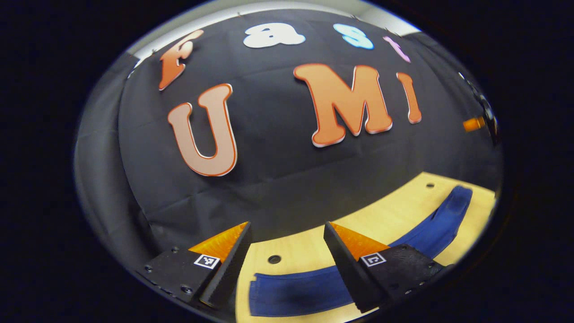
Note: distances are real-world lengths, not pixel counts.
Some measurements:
Euclidean distance the spot at 269,93 to the spot at 342,114: 25 cm
depth at the spot at 354,106: 42 cm
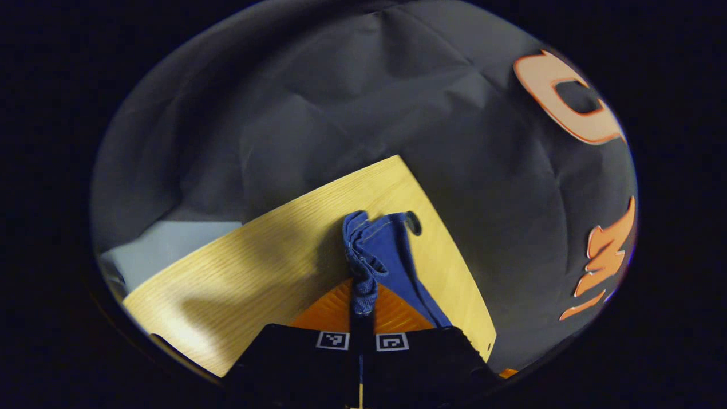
Euclidean distance the spot at 465,160 to the spot at 288,82: 47 cm
depth at the spot at 288,82: 32 cm
